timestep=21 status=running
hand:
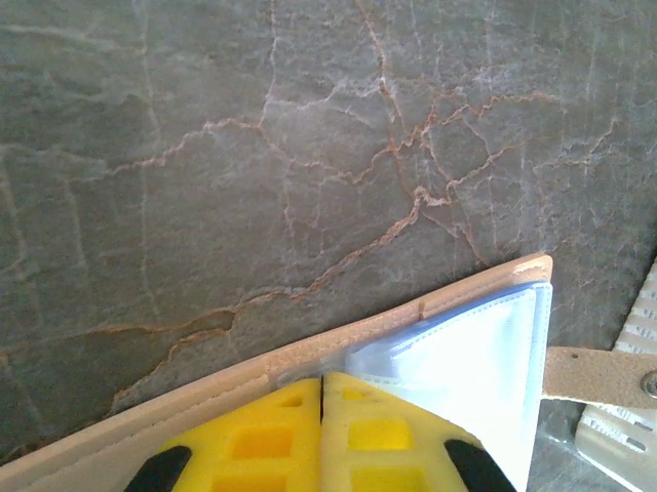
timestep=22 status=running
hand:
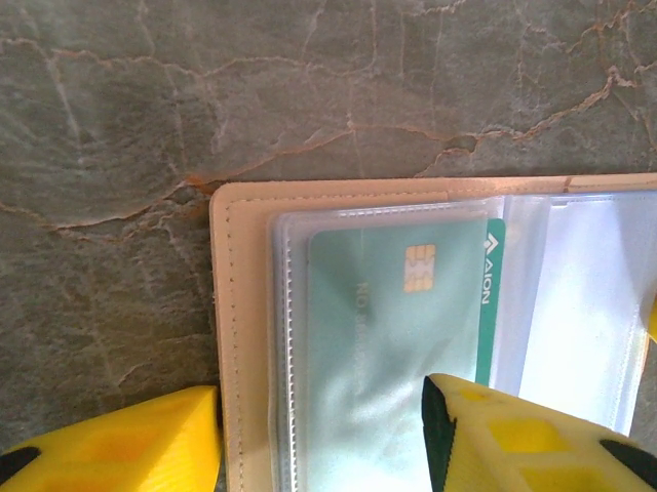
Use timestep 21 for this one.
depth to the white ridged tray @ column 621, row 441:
17 centimetres.
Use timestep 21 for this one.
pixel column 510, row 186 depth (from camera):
12 centimetres.
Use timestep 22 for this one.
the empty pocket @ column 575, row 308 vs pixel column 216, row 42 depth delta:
5 centimetres.
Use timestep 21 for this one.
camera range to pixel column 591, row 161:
15 centimetres.
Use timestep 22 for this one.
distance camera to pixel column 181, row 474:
6 centimetres.
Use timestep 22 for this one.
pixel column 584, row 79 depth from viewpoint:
12 centimetres.
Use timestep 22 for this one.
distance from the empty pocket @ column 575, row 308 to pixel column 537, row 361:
2 centimetres.
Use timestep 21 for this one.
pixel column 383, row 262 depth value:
10 centimetres.
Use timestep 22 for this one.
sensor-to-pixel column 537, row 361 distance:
13 centimetres.
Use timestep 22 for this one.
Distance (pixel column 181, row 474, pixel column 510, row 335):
10 centimetres.
